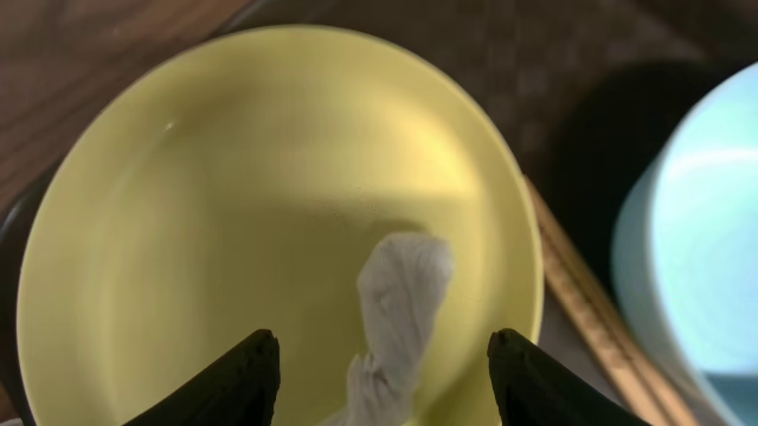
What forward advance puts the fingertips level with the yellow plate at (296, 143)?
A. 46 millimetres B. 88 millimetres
B

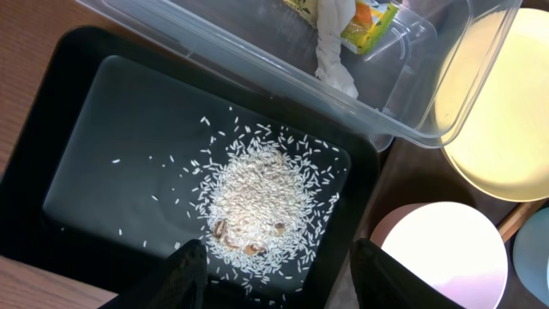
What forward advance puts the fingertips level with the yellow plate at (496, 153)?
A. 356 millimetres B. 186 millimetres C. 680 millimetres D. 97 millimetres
B

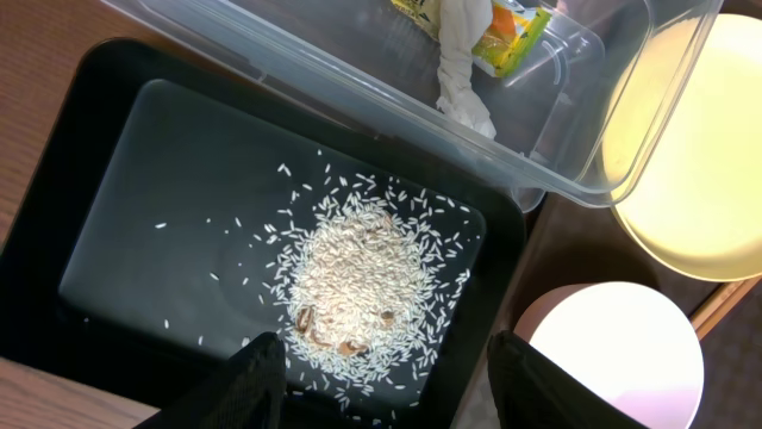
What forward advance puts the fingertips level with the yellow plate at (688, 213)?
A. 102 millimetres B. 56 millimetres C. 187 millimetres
C

